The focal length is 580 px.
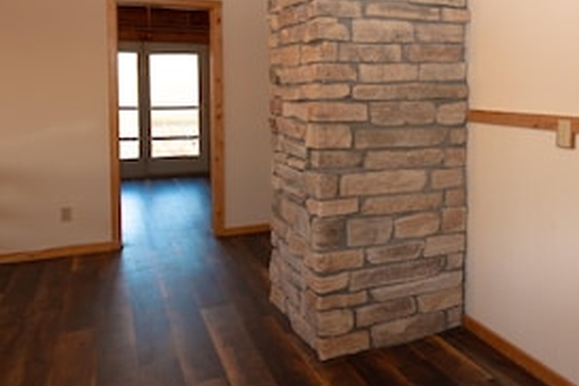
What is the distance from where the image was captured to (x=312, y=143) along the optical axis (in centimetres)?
286

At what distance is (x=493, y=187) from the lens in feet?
9.43

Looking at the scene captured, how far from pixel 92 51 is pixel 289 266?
2.79 m

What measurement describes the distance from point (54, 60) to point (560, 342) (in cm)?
433

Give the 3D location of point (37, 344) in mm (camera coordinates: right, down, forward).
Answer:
(-1244, 760, 3557)

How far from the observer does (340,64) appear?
110 inches

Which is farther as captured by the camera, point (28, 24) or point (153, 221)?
point (153, 221)

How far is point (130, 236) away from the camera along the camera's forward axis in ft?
19.2

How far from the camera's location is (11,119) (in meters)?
5.09

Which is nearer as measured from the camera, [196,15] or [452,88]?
[452,88]

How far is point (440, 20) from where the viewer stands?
114 inches

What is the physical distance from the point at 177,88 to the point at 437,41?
23.4 feet

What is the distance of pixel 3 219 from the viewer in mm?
5173

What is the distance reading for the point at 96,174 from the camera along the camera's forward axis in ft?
17.2

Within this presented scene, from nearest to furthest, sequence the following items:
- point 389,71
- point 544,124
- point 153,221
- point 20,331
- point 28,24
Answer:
point 544,124 < point 389,71 < point 20,331 < point 28,24 < point 153,221

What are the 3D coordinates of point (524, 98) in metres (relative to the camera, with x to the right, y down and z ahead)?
(1.11, -0.44, 2.55)

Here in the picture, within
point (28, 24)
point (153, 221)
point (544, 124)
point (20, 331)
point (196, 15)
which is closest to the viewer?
point (544, 124)

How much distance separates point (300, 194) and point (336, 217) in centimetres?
29

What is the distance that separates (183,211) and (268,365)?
4116 millimetres

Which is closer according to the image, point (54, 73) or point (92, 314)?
point (92, 314)

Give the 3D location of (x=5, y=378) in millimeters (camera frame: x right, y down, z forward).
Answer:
(-1237, 823, 3189)

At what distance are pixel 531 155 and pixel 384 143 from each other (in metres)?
0.74

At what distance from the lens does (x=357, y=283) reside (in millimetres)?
3005
